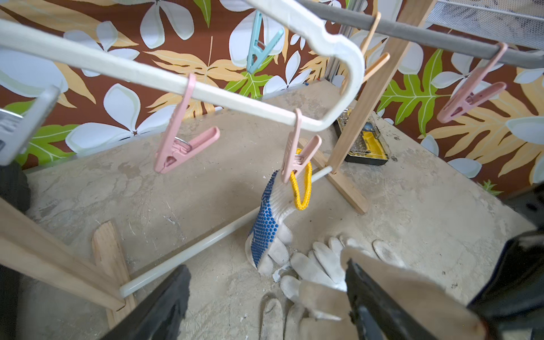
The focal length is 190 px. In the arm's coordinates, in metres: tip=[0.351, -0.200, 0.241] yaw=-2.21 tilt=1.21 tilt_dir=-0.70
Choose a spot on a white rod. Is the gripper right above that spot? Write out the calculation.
White rod: at (186, 254)
Spot straight below the gripper: (246, 323)
Offset right in the picture ≈ -0.098 m
Offset up in the picture ≈ 0.074 m
Picture right, in the arm's axes = (cos(yaw), sin(yaw)) = (cos(-2.21), sin(-2.21)) = (-0.597, -0.803)
Picture up, in the arm's axes = (-sin(yaw), cos(yaw)) = (0.803, -0.597)
Move = offset right × picture right + offset up × picture up = -0.098 × (-0.597, -0.803) + 0.074 × (0.803, -0.597) = (0.118, 0.035) m
New position = tip + move = (0.351, -0.200) + (0.118, 0.035) = (0.469, -0.165) m
Length of the move = √(0.118² + 0.035²) = 0.123 m
Lined up (within 0.02 m)? 0.123 ≥ 0.02, so no
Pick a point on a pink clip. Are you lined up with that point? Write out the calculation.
Pink clip: at (176, 150)
Spot straight below the gripper: (246, 323)
Offset right in the picture ≈ -0.072 m
Offset up in the picture ≈ 0.081 m
Picture right, in the arm's axes = (cos(yaw), sin(yaw)) = (cos(-2.21), sin(-2.21)) = (-0.597, -0.803)
Picture up, in the arm's axes = (-sin(yaw), cos(yaw)) = (0.803, -0.597)
Move = offset right × picture right + offset up × picture up = -0.072 × (-0.597, -0.803) + 0.081 × (0.803, -0.597) = (0.108, 0.009) m
New position = tip + move = (0.351, -0.200) + (0.108, 0.009) = (0.459, -0.191) m
Length of the move = √(0.108² + 0.009²) = 0.108 m
Lined up (within 0.02 m)? 0.108 ≥ 0.02, so no
